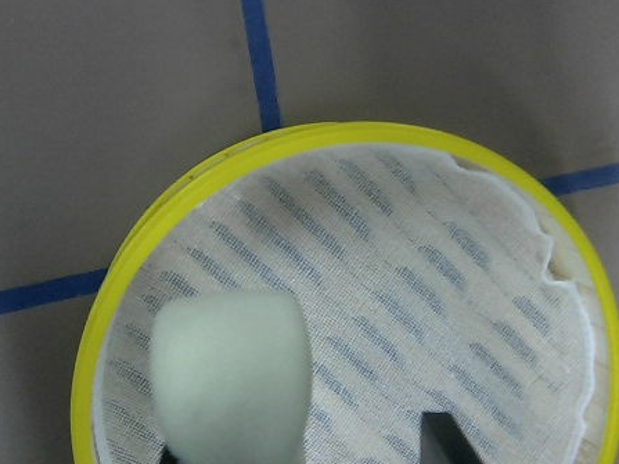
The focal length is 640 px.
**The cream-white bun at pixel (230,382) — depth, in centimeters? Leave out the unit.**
14.3

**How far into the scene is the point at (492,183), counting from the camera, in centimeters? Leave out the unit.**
26.7

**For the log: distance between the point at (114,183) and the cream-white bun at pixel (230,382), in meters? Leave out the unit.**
0.158

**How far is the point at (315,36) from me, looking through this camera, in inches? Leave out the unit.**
11.3

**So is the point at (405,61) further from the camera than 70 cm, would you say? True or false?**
false

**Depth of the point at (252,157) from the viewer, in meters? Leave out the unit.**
0.229

